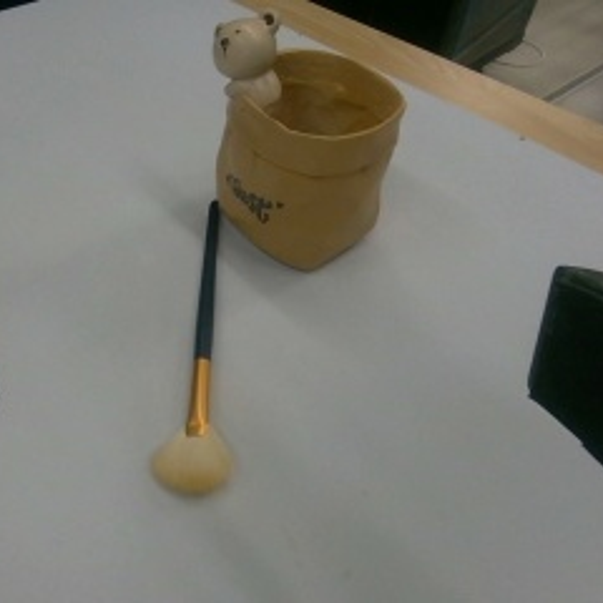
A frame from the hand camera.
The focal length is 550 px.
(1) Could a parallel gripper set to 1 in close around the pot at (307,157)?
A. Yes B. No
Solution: B.
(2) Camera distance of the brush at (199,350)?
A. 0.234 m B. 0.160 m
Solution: A.
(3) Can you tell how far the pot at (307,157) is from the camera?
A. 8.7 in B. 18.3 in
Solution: A.
